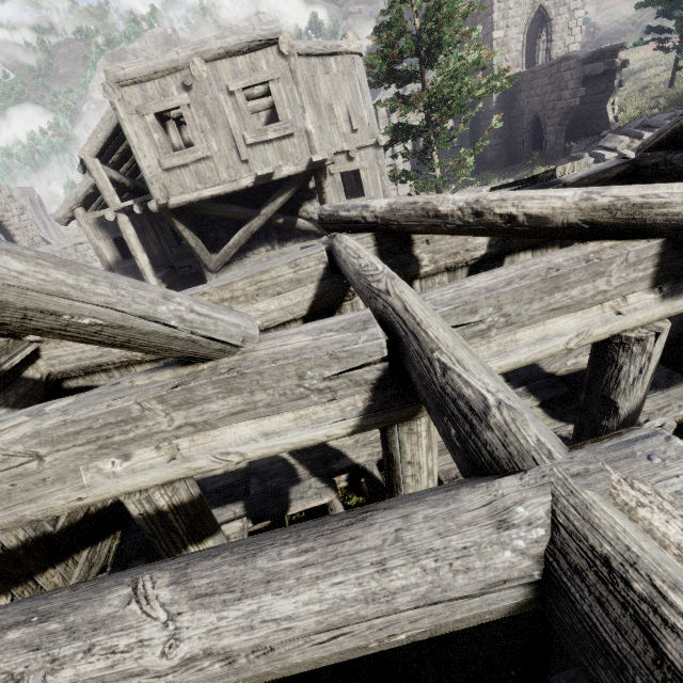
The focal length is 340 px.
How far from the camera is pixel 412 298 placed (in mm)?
2693

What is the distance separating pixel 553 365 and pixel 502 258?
215cm

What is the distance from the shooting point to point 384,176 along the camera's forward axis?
12.3m

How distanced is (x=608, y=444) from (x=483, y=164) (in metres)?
29.8

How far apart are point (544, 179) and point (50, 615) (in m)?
6.19

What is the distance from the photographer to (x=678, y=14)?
85.5ft

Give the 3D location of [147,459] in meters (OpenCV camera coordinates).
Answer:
(-1.41, 0.86, 2.48)

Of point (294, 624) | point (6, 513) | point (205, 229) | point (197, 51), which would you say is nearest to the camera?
point (294, 624)

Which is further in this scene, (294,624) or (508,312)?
(508,312)

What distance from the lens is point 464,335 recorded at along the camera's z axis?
2674 mm

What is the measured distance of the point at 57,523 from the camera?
4363mm

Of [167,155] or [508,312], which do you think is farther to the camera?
[167,155]

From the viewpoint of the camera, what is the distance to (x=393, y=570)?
107 centimetres

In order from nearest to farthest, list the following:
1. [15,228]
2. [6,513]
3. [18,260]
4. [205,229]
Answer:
[18,260] → [6,513] → [205,229] → [15,228]

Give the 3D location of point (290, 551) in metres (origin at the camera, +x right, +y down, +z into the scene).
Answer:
(-0.17, 0.70, 1.15)

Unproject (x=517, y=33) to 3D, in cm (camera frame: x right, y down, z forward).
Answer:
(1089, -1910, 2119)

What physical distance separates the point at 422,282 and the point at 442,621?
184 inches

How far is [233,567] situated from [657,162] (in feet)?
22.4

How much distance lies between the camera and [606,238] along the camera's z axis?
2.96 metres

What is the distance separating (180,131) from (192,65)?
714 cm

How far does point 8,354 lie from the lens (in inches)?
159

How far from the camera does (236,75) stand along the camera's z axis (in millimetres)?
8641

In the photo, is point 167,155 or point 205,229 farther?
point 205,229
